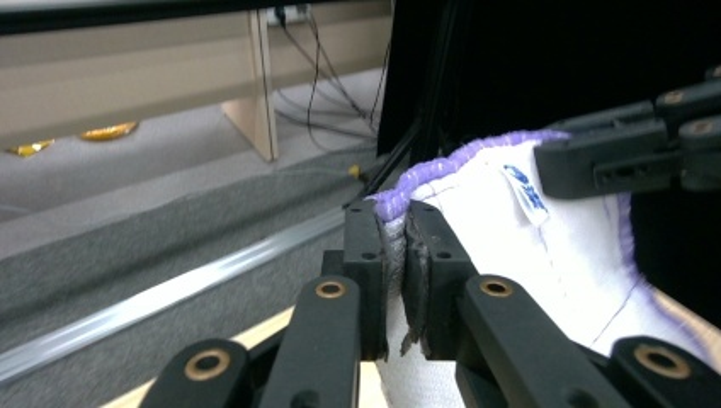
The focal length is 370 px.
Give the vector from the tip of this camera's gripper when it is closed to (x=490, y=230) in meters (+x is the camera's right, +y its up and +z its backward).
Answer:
(0.035, -0.002, -0.014)

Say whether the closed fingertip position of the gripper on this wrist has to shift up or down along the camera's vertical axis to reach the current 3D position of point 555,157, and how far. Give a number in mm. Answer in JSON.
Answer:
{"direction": "up", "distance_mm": 24}

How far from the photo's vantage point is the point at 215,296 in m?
1.13

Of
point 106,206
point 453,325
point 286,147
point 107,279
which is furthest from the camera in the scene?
point 286,147

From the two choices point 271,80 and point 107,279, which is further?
point 271,80

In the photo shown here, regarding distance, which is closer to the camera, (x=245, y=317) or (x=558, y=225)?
(x=558, y=225)

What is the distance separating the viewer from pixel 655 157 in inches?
4.73

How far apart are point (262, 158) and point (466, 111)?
0.91 m

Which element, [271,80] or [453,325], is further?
[271,80]

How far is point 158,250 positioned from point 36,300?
1.109 feet

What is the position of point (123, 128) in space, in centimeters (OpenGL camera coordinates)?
(-113.5, 36.3, -175.3)

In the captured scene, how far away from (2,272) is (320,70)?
4.153 feet

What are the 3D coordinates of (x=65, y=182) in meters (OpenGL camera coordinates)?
(-1.178, 0.086, -1.460)

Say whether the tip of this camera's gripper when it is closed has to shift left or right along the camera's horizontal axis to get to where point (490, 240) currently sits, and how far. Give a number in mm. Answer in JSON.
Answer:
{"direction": "right", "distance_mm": 34}

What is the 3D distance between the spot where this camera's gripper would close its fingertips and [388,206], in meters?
0.007

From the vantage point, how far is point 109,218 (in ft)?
4.35

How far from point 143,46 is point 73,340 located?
874 mm

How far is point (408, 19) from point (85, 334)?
1299 mm

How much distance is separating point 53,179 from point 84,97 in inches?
22.33

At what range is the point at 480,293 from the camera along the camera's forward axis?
0.223 ft

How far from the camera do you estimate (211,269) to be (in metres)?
1.18

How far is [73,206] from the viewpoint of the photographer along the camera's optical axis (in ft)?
4.47

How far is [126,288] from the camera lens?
3.671 feet

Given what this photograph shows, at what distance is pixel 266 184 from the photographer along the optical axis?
1537 mm

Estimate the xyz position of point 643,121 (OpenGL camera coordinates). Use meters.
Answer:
(0.106, 0.031, -0.137)

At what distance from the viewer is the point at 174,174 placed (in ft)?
5.11

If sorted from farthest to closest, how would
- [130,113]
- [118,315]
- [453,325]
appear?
[130,113] > [118,315] > [453,325]
